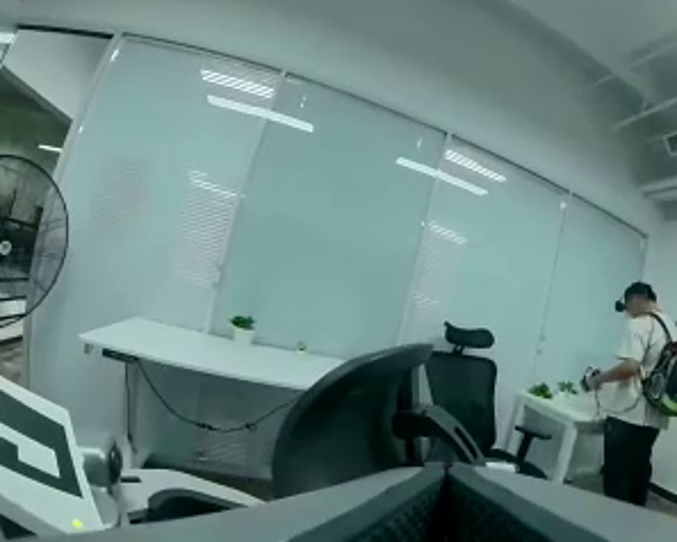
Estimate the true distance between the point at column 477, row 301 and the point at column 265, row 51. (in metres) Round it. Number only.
2.00

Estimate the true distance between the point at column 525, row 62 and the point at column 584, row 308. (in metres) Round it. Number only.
1.93

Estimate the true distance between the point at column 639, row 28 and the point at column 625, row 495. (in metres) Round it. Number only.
3.11

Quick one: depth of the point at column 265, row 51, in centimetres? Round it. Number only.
190

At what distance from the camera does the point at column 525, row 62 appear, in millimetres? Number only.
2041

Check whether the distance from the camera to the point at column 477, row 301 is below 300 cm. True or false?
True.

